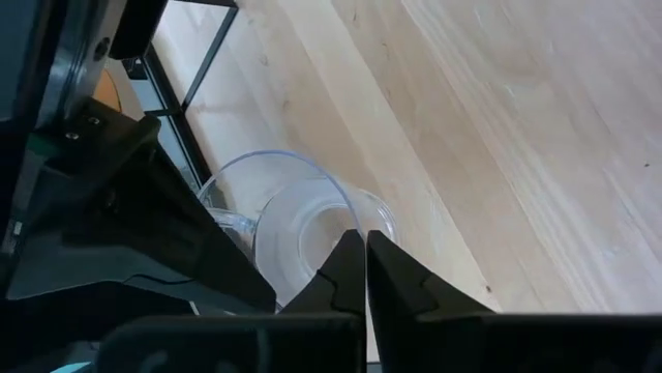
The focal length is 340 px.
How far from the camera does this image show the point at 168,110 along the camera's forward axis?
482 millimetres

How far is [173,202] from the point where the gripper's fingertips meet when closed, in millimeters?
70

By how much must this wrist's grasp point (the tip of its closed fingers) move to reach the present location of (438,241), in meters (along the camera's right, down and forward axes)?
(0.071, 0.021, 0.149)

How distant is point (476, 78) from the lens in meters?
0.21

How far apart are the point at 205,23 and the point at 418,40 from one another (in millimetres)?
286

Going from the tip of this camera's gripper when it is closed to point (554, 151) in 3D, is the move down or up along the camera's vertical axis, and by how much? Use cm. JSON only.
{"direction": "up", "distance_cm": 4.1}

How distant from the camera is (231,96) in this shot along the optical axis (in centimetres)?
39.8

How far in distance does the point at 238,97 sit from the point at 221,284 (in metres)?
0.32

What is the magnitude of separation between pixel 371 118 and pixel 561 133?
0.432ft

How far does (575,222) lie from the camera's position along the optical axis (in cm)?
19.4

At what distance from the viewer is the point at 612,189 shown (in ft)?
0.59

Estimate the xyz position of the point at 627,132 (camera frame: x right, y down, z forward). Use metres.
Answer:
(0.151, -0.030, 0.170)

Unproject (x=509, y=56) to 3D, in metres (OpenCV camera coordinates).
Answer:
(0.104, -0.079, 0.197)

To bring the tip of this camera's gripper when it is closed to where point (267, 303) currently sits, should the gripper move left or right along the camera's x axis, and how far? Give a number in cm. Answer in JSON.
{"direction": "left", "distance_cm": 3.5}

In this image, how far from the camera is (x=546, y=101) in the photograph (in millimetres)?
190

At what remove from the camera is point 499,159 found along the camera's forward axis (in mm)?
214

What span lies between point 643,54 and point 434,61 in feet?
0.35

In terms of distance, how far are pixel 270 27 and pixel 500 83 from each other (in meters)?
0.22

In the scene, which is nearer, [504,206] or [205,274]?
[205,274]

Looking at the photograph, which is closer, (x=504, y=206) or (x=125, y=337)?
(x=125, y=337)

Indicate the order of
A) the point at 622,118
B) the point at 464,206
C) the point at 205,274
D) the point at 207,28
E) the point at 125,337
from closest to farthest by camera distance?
the point at 125,337 < the point at 205,274 < the point at 622,118 < the point at 464,206 < the point at 207,28

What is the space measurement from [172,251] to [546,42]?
21.2cm

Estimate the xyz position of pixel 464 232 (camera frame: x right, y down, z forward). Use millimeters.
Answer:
(95, 31, 242)

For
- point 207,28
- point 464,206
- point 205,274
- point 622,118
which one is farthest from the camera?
point 207,28

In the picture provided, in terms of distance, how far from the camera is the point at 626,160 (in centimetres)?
17.3

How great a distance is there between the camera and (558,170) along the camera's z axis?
19.4 centimetres
